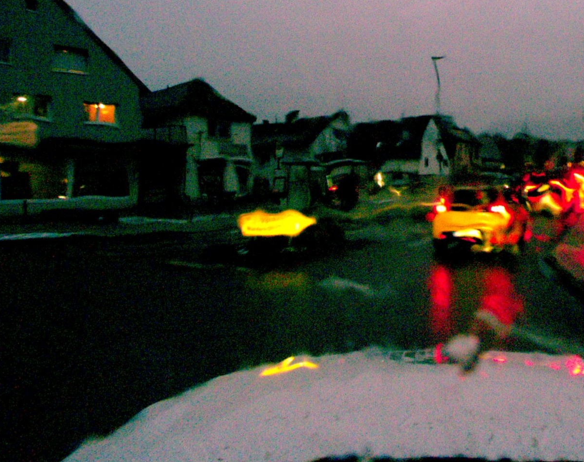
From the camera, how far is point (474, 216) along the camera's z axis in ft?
29.8

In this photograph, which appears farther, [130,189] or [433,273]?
[130,189]

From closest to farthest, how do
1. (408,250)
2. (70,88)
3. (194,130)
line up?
(408,250) → (70,88) → (194,130)

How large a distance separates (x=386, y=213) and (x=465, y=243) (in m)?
12.6

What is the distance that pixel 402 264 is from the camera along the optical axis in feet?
27.6

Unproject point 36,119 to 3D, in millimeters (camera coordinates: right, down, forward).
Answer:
(-7124, -3294, 15944)

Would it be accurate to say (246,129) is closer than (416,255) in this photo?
No

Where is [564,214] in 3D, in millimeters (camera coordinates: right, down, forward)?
(11758, -522, 18324)

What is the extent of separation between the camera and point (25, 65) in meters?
27.9

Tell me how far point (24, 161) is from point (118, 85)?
1595 cm

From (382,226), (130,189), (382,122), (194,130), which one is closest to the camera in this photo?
(382,226)

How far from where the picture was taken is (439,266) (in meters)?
8.02

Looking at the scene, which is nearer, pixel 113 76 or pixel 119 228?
pixel 119 228

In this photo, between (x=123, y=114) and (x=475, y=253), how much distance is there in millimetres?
26388

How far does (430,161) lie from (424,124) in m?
4.88

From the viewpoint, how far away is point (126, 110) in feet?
101

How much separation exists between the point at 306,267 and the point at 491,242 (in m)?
3.67

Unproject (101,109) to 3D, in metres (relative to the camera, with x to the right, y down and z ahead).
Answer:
(-10.46, -7.05, 30.42)

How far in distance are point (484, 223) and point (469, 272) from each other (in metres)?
1.05

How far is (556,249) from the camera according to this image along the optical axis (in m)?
9.01

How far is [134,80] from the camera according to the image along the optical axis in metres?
30.7

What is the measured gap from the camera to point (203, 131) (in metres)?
34.6

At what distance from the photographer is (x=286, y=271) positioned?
850cm
